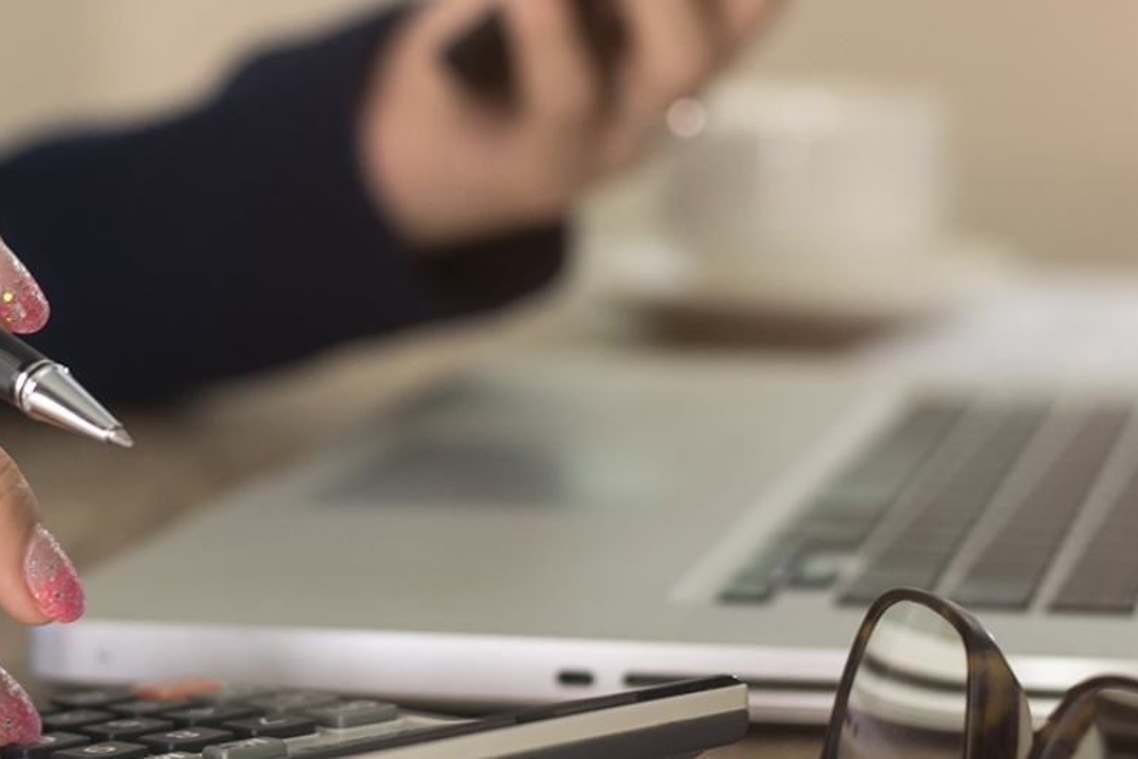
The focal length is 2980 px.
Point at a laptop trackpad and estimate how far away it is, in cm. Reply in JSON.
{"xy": [458, 474], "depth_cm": 68.6}
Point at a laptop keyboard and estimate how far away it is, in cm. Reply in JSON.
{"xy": [1072, 512], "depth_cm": 60.6}
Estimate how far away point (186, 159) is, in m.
0.844
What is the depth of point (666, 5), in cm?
77.6
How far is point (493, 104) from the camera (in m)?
0.819
